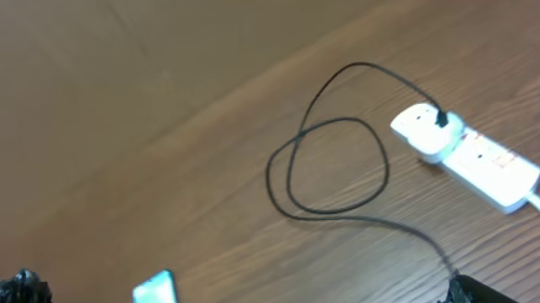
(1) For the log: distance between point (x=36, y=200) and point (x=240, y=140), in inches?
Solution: Just about 21.9 inches.
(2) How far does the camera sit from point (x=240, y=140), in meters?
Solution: Close to 0.791 meters.
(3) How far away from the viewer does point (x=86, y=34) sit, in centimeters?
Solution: The depth is 73.8 centimeters.
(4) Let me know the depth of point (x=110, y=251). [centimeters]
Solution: 75.7 centimeters from the camera.
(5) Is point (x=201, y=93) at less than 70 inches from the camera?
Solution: Yes.
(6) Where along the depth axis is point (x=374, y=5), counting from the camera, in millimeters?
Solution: Maybe 868 millimeters.
